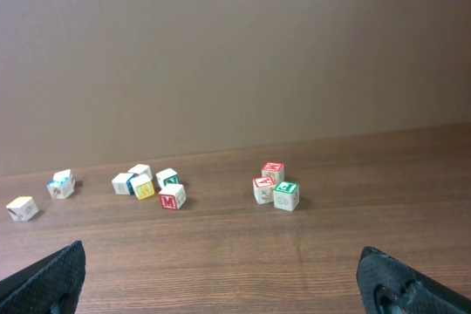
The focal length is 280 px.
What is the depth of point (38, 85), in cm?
59.0
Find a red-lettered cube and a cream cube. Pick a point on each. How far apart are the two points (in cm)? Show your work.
Red-lettered cube: at (273, 169), depth ≈ 47.5 cm
Cream cube: at (21, 208), depth ≈ 47.8 cm
Difference in the image plane ≈ 43.3 cm
Depth difference = 47.8 - 47.5 = 0.3 cm
Straight-line distance = √(difference in the image plane² + depth difference²) = √(43.3² + 0.3²) = 43.3 cm
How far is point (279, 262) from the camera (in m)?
0.332
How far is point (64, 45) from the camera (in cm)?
55.5
